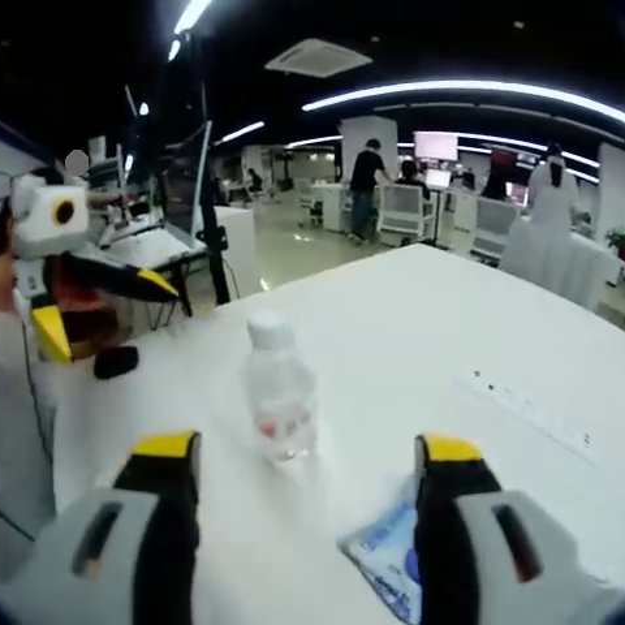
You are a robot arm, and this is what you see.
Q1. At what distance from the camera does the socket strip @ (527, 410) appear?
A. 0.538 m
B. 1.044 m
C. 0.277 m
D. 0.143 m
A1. C.

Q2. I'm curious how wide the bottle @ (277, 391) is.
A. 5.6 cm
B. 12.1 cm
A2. A.

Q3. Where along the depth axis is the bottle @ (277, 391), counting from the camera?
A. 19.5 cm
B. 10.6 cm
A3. A.

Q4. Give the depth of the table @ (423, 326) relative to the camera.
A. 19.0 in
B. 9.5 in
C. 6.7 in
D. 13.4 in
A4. A.

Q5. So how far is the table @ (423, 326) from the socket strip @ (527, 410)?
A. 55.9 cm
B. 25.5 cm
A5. B.

